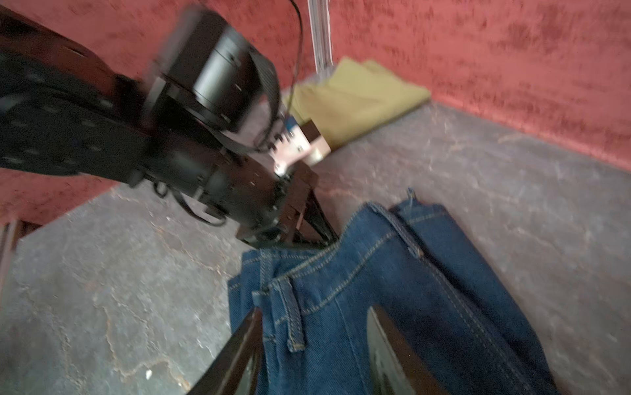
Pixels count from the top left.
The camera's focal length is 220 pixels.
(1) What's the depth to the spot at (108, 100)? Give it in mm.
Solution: Close to 121 mm.
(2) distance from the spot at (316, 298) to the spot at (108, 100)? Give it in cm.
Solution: Looks like 19.9 cm.
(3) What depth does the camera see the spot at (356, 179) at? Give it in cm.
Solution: 32.8 cm from the camera.
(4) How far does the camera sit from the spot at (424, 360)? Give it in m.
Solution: Roughly 0.160 m.
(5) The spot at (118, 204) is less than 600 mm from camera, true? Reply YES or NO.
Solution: YES
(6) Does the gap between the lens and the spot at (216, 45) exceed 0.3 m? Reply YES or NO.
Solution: NO
